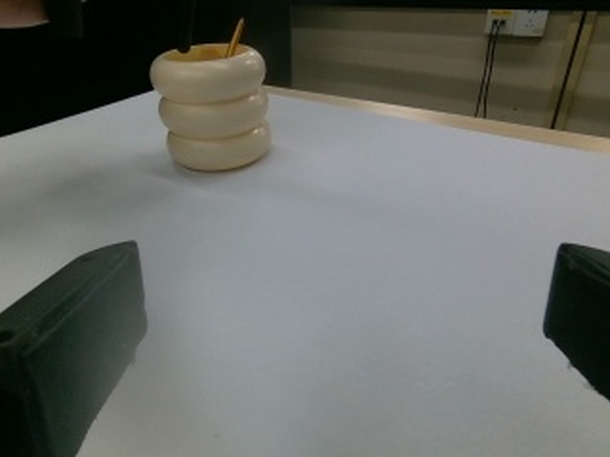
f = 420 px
the cup located at (x=212, y=105) real width:
9.9 cm
depth reading for the cup located at (x=212, y=105):
35.3 cm
